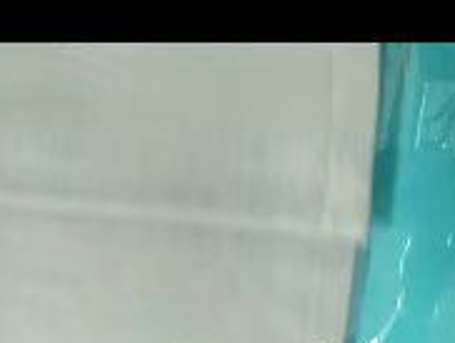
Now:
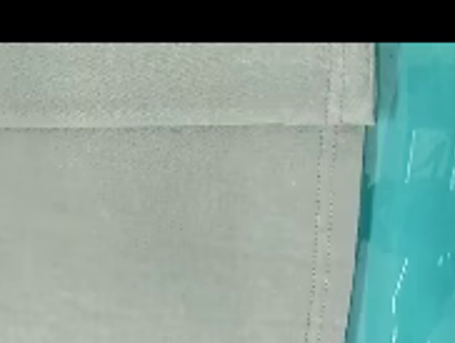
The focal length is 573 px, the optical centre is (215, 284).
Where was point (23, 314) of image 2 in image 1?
out of view
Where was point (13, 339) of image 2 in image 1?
out of view
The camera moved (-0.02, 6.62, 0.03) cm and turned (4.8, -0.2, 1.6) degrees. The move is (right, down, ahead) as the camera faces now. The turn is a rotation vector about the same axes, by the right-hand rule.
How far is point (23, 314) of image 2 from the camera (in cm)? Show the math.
In image 1: out of view, so can't triangulate
Depth by eye ≈ 36.4 cm
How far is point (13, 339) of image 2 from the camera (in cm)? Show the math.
In image 1: out of view, so can't triangulate
Depth by eye ≈ 36.9 cm
